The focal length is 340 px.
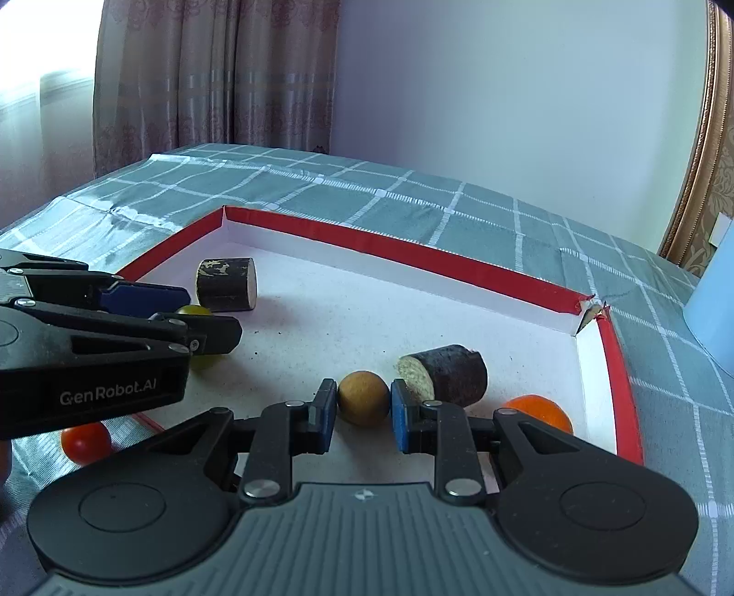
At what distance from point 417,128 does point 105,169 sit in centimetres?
96.5

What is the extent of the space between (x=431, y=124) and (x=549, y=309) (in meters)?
0.980

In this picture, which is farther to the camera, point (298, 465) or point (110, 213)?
point (110, 213)

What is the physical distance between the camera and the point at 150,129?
0.740 m

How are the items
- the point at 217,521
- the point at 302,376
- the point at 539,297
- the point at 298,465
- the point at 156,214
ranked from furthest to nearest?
1. the point at 156,214
2. the point at 539,297
3. the point at 302,376
4. the point at 298,465
5. the point at 217,521

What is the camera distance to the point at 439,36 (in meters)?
0.819

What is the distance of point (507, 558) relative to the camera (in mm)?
38

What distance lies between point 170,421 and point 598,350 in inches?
10.36

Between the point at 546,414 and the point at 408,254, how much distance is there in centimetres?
15.3

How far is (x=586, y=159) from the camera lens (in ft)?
2.486

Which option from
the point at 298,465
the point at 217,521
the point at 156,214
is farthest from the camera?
the point at 156,214

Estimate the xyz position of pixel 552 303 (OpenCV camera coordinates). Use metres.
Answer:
(0.140, -0.002, 0.227)

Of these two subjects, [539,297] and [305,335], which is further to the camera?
[539,297]

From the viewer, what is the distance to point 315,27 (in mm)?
938

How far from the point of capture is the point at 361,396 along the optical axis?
13.5 cm

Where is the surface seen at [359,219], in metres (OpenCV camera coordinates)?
(-0.005, -0.094, 0.361)

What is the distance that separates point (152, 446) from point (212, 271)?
0.150 meters

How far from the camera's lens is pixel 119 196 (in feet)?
1.248

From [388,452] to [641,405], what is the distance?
0.191 m

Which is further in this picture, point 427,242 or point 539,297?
point 427,242

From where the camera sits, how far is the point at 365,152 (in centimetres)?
119.6

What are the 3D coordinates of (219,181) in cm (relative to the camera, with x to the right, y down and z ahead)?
(-20.1, -17.4, 42.6)

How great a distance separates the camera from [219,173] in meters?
0.455
